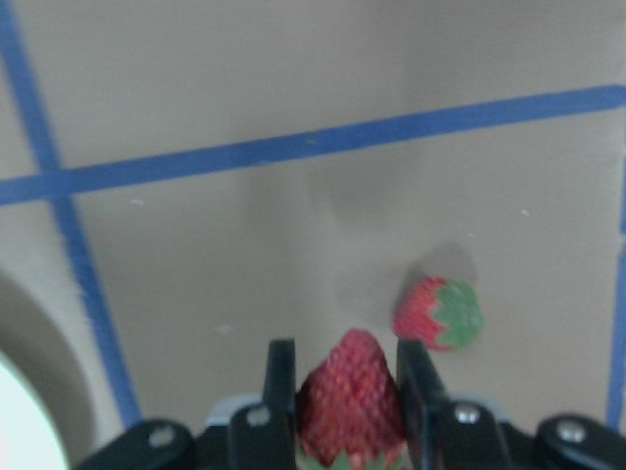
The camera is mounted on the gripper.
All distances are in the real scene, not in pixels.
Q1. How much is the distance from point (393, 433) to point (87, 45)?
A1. 16.5 centimetres.

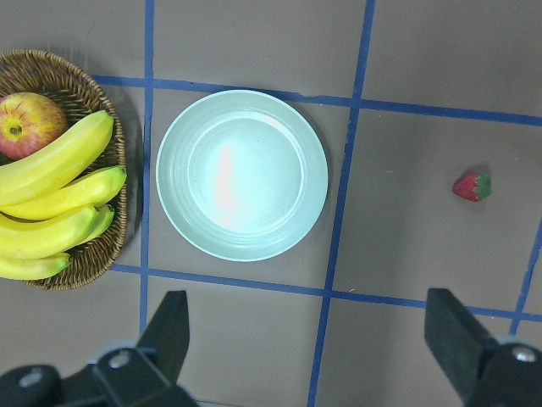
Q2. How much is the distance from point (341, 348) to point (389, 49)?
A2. 37.2 centimetres.

